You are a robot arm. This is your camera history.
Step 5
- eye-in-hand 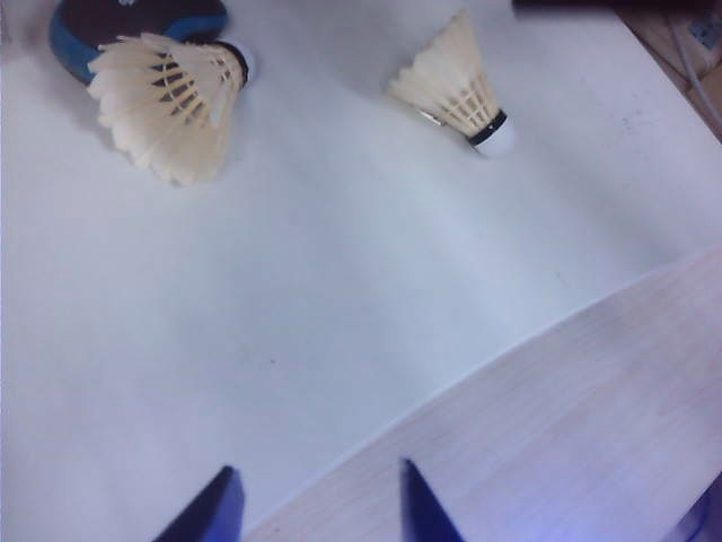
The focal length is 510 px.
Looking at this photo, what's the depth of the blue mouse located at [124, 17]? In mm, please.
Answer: Roughly 239 mm
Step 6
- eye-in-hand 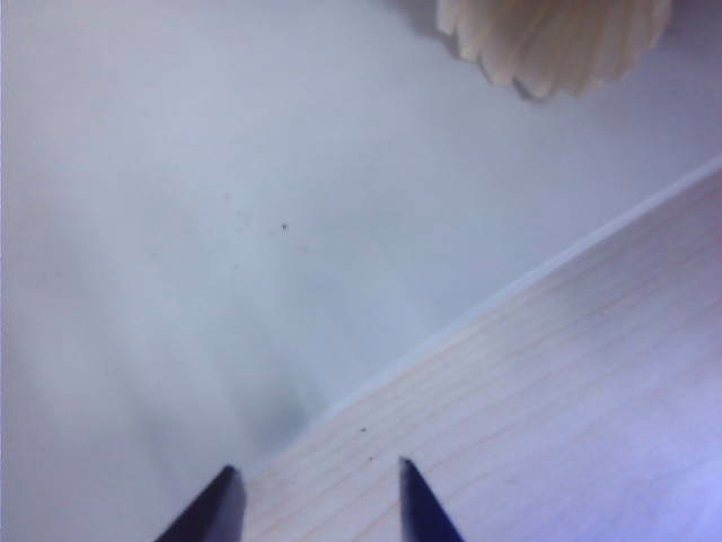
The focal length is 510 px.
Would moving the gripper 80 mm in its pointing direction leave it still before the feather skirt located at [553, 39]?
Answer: Yep
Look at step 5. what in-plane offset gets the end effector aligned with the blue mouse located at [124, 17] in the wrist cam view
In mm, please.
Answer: Left by 107 mm, up by 67 mm
